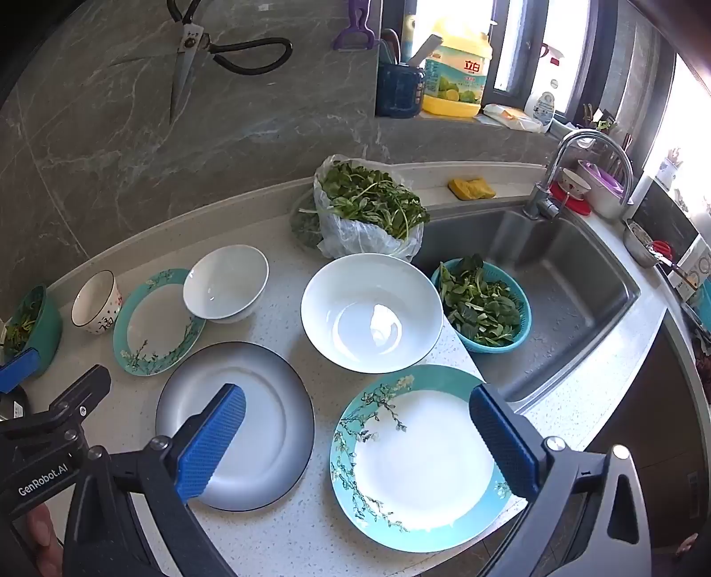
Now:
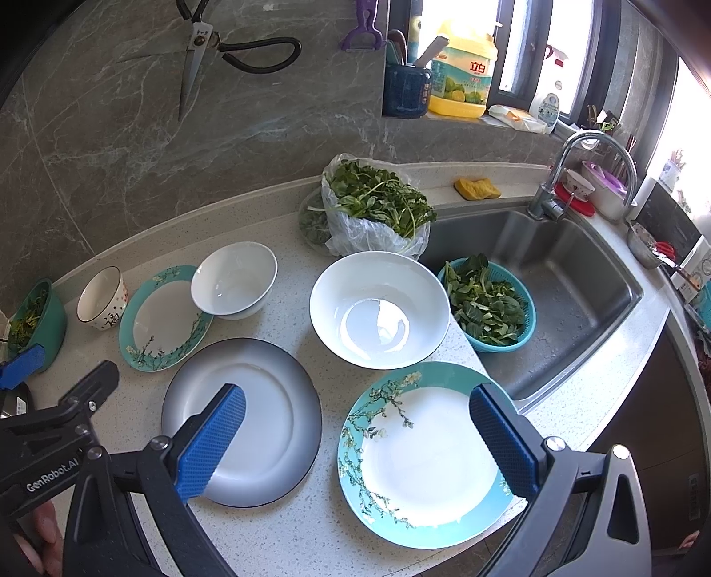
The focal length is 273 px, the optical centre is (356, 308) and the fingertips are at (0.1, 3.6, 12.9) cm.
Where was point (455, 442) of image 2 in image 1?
[450, 445]
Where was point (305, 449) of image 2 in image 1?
[297, 454]
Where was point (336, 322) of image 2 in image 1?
[328, 325]
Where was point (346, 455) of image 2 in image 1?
[338, 459]
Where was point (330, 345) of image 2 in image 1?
[321, 349]
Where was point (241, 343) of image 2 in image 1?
[234, 347]
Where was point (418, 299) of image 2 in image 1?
[411, 302]
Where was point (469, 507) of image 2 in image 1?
[463, 511]
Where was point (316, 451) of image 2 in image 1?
[309, 456]
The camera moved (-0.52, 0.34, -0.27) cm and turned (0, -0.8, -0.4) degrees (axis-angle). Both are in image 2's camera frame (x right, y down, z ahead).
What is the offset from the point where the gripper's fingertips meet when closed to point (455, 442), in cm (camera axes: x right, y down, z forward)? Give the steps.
Match in image 1: (450, 445)
Lens distortion: too large to triangulate
Depth by eye ~ 26.1 cm
Right of the camera ~ 11.0 cm
Down from the camera ~ 14.9 cm
Offset = (right, down, depth) - fingertips = (11.0, 14.9, 26.1) - (0.1, 3.6, 12.9) = (10.9, 11.3, 13.2) cm
Between the fingers? no
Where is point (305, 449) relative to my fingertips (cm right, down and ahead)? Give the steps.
Match in image 1: (297, 454)
Lens distortion: too large to triangulate
Depth by eye ~ 25.7 cm
Right of the camera ~ -5.4 cm
Down from the camera ~ 15.0 cm
Offset = (right, down, depth) - fingertips = (-5.4, 15.0, 25.7) - (0.1, 3.6, 12.9) = (-5.5, 11.4, 12.8) cm
Between the fingers? no
